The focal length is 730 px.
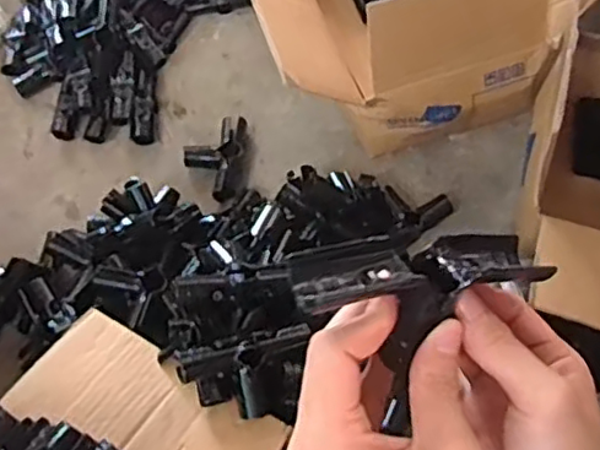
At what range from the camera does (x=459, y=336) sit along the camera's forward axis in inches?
12.77

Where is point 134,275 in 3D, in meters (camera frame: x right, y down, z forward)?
(-0.191, 0.057, 0.878)

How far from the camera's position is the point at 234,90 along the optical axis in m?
1.16

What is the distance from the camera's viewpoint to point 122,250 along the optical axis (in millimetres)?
910

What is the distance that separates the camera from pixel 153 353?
78.1 centimetres

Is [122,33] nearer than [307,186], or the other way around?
[307,186]

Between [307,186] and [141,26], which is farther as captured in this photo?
[141,26]

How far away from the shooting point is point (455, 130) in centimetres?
103.6

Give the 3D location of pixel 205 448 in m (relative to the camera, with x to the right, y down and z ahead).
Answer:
(-0.088, 0.214, 0.726)

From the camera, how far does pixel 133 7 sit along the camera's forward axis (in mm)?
1169

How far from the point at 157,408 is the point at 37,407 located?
0.357 feet

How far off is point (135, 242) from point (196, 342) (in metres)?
0.22

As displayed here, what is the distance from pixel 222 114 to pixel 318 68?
26.5cm

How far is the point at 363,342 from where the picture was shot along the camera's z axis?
12.17 inches

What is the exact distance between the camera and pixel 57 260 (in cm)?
95.2

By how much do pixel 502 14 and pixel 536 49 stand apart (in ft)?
0.35

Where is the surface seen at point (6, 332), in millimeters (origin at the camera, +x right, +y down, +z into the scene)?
(-347, 127, 917)

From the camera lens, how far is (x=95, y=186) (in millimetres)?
1056

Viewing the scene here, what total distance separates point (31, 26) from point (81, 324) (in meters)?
0.61

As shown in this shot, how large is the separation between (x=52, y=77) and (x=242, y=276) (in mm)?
572
